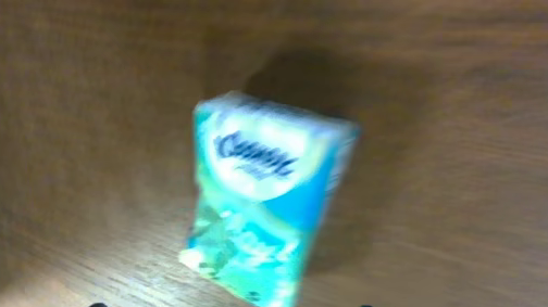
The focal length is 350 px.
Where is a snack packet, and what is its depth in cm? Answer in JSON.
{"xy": [273, 150], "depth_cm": 11.2}
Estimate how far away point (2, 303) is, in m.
0.339
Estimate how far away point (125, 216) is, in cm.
20.8
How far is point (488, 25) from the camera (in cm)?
10.2
